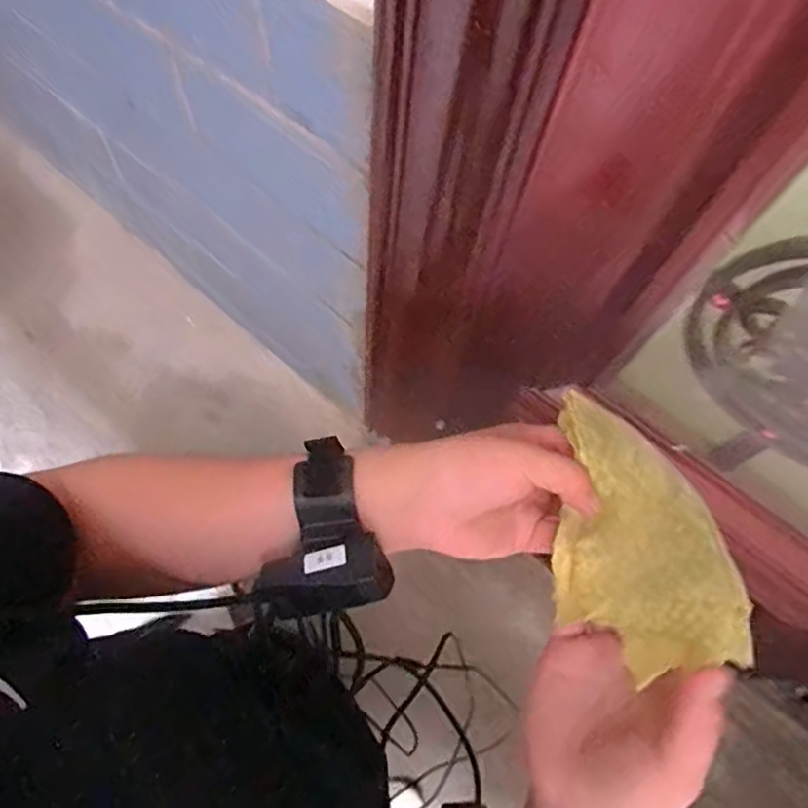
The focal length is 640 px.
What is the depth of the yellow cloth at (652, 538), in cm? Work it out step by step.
Edges: (637, 430), (637, 690)
Physical size ≈ 14.9 cm
Size in pixels = 690 − 430 = 260 px
Distance = focal length × physical size ÷ size in pixels = 640 × 14.9 ÷ 260 = 36.7 cm
